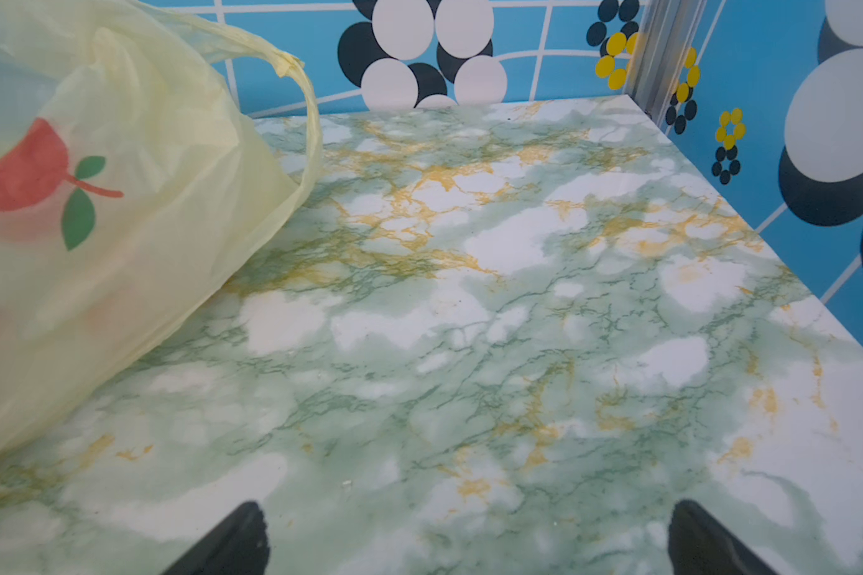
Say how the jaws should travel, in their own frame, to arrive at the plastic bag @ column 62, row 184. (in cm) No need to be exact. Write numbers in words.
left: fourteen centimetres; up: five centimetres; forward: eight centimetres

